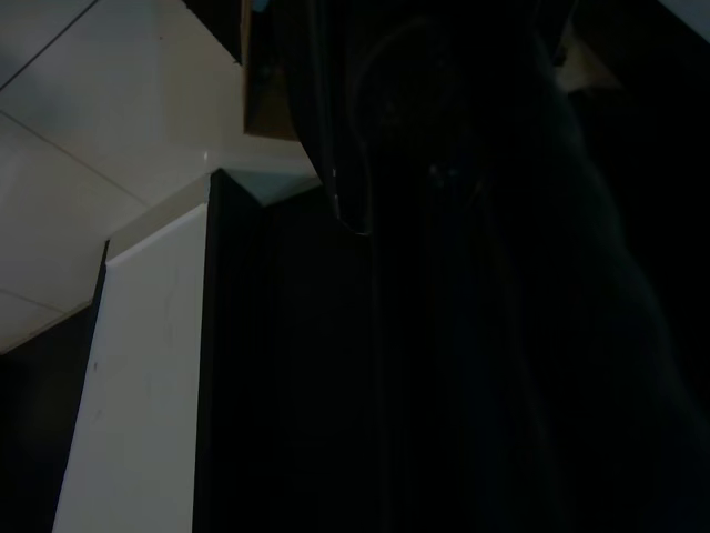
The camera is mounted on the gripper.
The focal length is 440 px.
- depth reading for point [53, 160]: 74.3 cm
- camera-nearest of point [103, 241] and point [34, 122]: point [34, 122]
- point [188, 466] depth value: 53.1 cm
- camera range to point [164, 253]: 76.9 cm
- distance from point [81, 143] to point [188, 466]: 55.8 cm
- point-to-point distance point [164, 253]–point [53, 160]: 24.3 cm
